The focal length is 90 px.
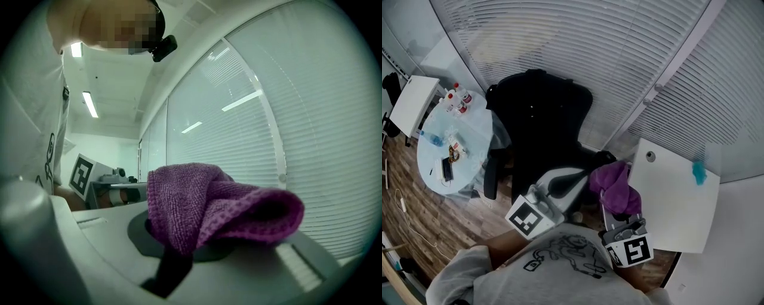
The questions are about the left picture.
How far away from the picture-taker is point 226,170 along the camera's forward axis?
1.667 ft

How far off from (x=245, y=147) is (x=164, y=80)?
7.197 feet

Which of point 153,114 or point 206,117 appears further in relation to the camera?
point 153,114

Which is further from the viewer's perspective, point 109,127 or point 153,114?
point 109,127

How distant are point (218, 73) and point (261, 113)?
20.08 inches

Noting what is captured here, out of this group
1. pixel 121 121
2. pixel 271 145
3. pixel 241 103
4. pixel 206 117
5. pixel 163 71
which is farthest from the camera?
pixel 121 121

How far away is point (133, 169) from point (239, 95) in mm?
4284

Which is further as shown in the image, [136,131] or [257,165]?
[136,131]

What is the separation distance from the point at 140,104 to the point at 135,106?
0.175 meters

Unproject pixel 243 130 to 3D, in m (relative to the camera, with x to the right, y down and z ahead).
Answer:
(0.293, -0.102, 0.444)

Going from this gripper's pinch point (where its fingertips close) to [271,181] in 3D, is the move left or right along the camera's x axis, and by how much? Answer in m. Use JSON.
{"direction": "right", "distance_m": 0.376}

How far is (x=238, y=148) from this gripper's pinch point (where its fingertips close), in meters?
0.454

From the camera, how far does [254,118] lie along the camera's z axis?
0.394m

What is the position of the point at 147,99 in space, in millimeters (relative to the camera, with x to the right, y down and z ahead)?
(-1433, -1712, 2715)

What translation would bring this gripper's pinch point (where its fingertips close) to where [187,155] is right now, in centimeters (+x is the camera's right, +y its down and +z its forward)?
(-0.9, 0.5, 72.0)

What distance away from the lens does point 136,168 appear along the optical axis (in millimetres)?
3599

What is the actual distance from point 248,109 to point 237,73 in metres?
0.297

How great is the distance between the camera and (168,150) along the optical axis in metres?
1.179

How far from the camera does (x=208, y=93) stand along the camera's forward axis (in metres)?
0.670

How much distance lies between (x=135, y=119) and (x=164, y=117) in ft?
10.581

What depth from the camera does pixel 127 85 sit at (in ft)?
6.310

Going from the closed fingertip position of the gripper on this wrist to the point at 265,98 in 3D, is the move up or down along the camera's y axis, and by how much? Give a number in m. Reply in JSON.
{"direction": "up", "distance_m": 0.308}

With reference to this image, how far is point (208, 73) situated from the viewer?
2.197 feet

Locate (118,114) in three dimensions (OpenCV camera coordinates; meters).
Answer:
(-3.014, -1.482, 3.115)

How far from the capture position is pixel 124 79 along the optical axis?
5.620 ft

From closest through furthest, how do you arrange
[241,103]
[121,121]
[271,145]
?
[271,145], [241,103], [121,121]

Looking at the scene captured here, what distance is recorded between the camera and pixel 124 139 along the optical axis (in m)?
3.505
